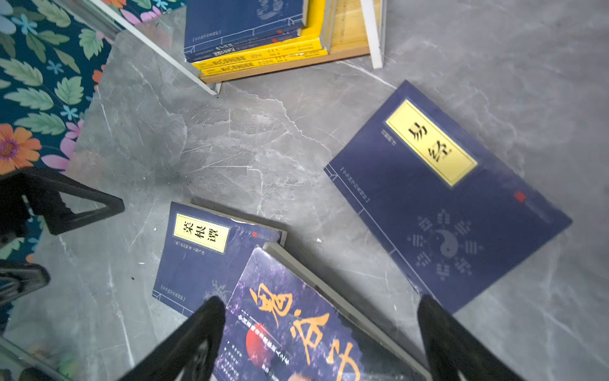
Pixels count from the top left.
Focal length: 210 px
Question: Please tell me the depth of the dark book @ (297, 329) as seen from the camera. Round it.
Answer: ~21 cm

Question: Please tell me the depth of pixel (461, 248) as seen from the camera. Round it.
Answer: ~19 cm

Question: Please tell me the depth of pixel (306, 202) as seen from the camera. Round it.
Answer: ~27 cm

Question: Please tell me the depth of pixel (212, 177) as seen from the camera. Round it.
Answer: ~34 cm

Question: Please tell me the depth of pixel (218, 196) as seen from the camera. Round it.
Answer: ~33 cm

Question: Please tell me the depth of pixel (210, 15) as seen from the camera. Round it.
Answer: ~29 cm

